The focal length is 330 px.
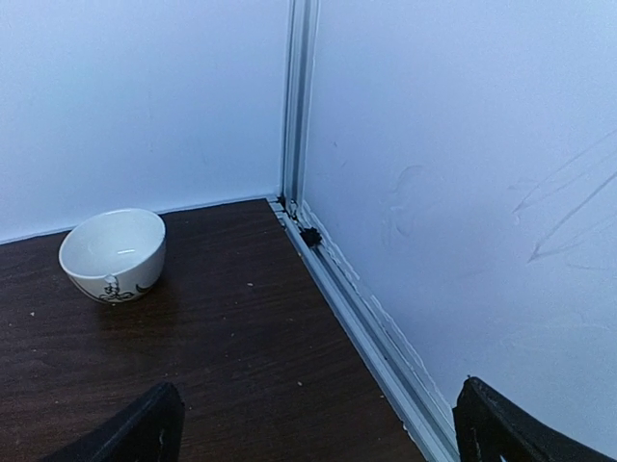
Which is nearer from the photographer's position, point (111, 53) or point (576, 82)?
point (576, 82)

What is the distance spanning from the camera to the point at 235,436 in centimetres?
20.7

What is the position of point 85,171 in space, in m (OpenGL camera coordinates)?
(-0.325, 0.081, -0.384)

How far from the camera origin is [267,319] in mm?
310

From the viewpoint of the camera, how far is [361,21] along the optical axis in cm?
29.9

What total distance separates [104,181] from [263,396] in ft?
1.217

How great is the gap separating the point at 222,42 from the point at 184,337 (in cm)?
36.3

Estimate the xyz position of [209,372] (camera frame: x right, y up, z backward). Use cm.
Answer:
(-8.8, -12.2, -25.2)

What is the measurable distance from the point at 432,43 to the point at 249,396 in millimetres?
322

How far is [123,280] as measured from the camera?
0.256m

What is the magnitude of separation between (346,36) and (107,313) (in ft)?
1.313

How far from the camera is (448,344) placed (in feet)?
0.875

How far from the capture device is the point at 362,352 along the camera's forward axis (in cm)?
28.7

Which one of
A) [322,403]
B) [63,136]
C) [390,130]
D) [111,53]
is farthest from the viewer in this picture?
[63,136]

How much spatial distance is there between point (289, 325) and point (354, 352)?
6.7cm

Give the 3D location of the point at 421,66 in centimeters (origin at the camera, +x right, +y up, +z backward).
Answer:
(9.1, 13.6, -24.1)

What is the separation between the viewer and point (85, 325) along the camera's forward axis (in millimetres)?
266

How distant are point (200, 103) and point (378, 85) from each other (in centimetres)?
24.8

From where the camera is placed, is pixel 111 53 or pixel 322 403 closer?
pixel 322 403

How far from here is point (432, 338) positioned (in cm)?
28.6

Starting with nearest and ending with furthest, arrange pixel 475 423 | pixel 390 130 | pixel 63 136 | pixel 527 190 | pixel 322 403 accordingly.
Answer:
pixel 475 423, pixel 527 190, pixel 322 403, pixel 390 130, pixel 63 136

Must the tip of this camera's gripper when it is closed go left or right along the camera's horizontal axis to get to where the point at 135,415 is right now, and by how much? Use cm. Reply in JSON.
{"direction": "left", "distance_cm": 4.9}

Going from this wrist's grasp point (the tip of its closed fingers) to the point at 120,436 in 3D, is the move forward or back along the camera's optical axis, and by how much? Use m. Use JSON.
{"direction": "back", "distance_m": 0.032}

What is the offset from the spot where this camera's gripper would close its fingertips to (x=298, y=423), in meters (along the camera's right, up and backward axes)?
(-0.013, -0.096, -0.131)

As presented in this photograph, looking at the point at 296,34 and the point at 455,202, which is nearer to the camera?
the point at 455,202

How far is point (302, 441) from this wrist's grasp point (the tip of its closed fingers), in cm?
15.8

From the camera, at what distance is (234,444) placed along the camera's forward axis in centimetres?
20.2
